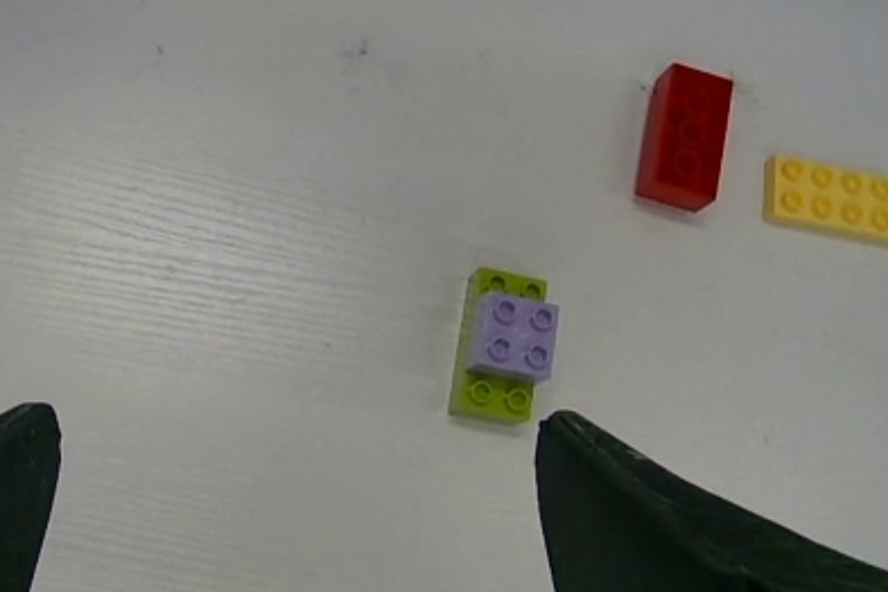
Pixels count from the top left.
1. To avoid the lime green brick at 480,396, does the gripper go right or left? Return JSON.
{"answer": "left"}
2. Is the gripper located right or left of the small lavender studded plastic brick at 516,340 in the camera view? Return JSON.
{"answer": "left"}
3. Quick check: if the gripper pushes 20 centimeters straight ahead, do the fingertips stop short of the small lavender studded plastic brick at 516,340? Return JSON.
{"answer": false}
